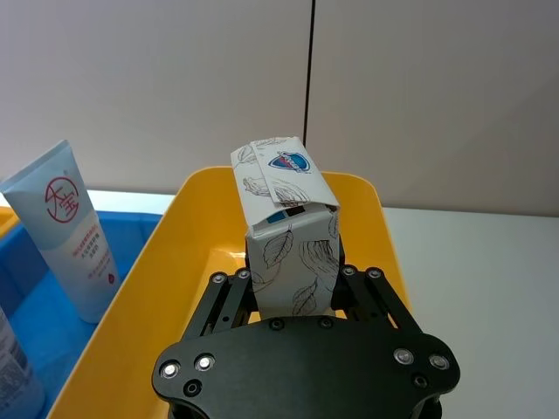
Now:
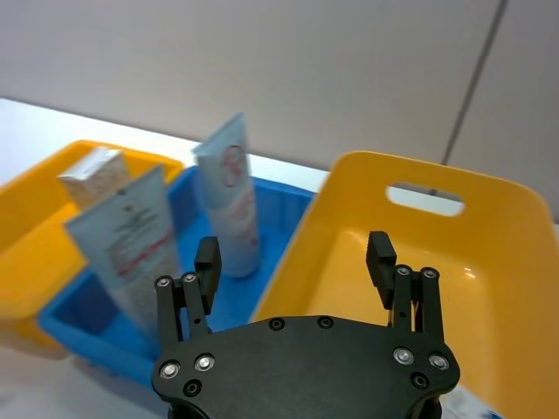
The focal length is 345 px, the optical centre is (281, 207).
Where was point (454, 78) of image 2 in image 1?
[286, 92]
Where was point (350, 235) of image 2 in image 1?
[221, 251]
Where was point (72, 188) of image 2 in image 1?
out of view
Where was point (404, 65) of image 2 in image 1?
[241, 84]
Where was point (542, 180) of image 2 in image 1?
[378, 172]
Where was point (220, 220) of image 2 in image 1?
[60, 261]
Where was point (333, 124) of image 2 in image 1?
[189, 148]
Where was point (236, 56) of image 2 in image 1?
[72, 90]
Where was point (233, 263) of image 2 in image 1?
[91, 306]
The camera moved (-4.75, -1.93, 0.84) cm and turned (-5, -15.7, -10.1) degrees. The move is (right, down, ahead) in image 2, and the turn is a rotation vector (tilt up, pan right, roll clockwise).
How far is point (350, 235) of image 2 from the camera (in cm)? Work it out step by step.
Match in image 1: (221, 251)
Lens distortion: small
Corrected for the turn = (221, 251) rotated by (5, 15.7, 10.1) degrees = (312, 218)
Parallax in x = 312 - 350 = -38 px
Pixels from centre = 312 - 281 = 31 px
Depth = (focal length * move right - pixels from centre * move ahead) / parallax = (345 * (-4.75) - 31 * 0.84) / (-38) = (-1638.75 - 26.04) / (-38) = -1664.79 / (-38) = 43.8 cm
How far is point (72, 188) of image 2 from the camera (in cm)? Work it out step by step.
Match in image 1: out of view, so can't triangulate
Estimated depth ~ 35.8 cm
